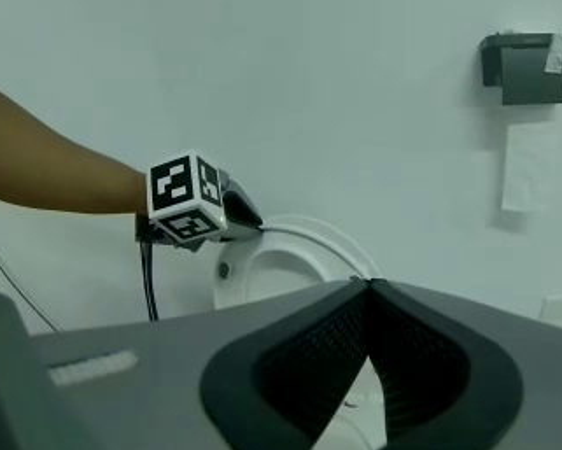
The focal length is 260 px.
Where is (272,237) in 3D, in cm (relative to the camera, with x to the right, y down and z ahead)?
(-1.5, 2.1, 47.9)

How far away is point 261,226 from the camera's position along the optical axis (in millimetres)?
480

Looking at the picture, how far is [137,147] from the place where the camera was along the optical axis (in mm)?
911

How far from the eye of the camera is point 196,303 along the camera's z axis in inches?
46.35

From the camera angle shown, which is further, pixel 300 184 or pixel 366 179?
pixel 300 184

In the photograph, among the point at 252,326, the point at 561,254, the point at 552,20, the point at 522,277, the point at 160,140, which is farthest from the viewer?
the point at 160,140

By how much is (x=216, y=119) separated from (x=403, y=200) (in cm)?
63.3

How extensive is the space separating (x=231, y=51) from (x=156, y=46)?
392 millimetres

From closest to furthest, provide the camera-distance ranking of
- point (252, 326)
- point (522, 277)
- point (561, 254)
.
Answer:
1. point (252, 326)
2. point (561, 254)
3. point (522, 277)

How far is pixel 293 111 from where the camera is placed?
0.67 metres

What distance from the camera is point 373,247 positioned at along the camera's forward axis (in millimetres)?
743

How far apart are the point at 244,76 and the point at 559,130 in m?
0.81

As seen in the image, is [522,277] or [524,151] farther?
[522,277]

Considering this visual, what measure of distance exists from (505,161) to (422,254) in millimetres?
337

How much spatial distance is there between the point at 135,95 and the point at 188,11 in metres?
0.34

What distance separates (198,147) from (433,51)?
2.668 feet

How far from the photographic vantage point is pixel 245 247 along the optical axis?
51.1 centimetres

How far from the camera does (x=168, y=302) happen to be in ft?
3.50

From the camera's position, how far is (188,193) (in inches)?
11.79

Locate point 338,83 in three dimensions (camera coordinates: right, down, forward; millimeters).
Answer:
(124, -339, 568)

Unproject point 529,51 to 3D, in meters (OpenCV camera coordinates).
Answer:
(0.404, -0.280, 0.247)

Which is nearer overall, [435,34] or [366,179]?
[435,34]

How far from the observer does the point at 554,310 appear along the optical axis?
52.7cm
